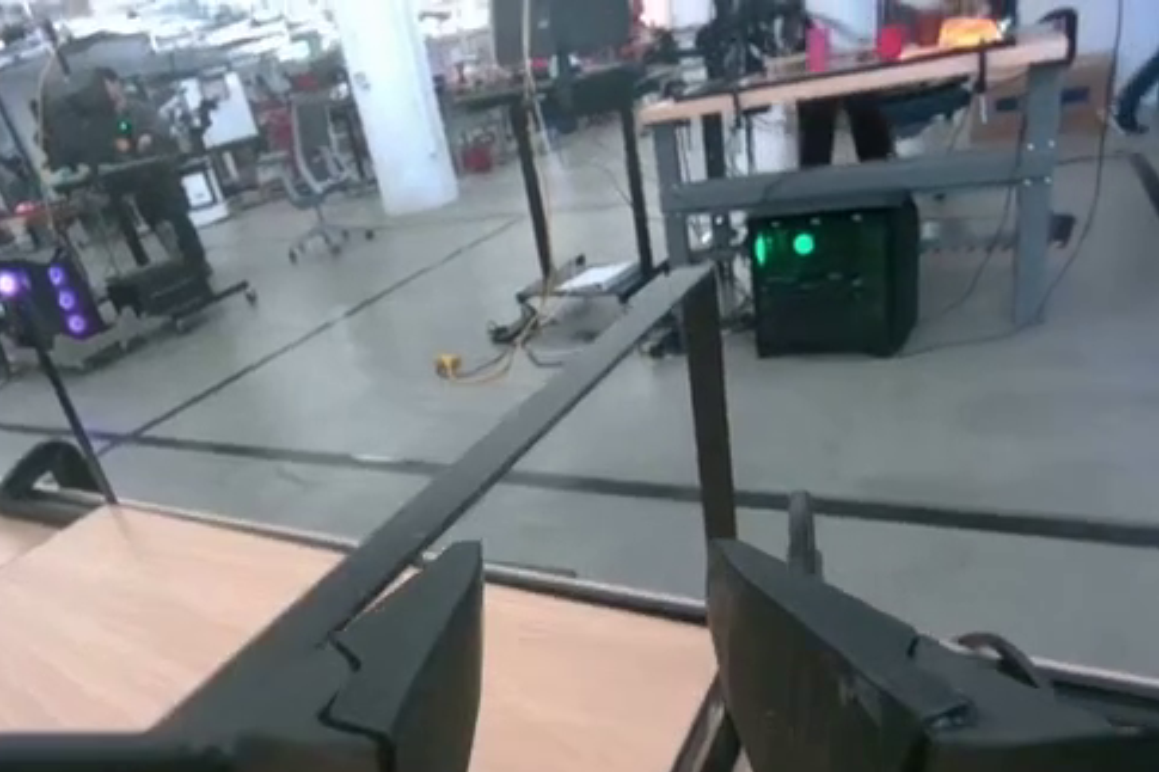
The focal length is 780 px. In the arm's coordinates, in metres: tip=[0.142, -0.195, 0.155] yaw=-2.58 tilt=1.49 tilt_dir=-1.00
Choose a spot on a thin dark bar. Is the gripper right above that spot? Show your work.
Thin dark bar: at (388, 553)
Where the gripper would land: below the picture
Offset right in the picture ≈ -0.031 m
Offset up in the picture ≈ 0.010 m
Picture right, in the arm's axes = (cos(yaw), sin(yaw)) = (cos(-2.58), sin(-2.58)) = (-0.846, -0.533)
Picture up, in the arm's axes = (-sin(yaw), cos(yaw)) = (0.533, -0.846)
Move = offset right × picture right + offset up × picture up = -0.031 × (-0.846, -0.533) + 0.010 × (0.533, -0.846) = (0.032, 0.008) m
Target = tip + move = (0.142, -0.195) + (0.032, 0.008) = (0.174, -0.187) m
Distance to move = √(0.032² + 0.008²) = 0.033 m
Lined up (within 0.02 m)? 0.033 ≥ 0.02, so no
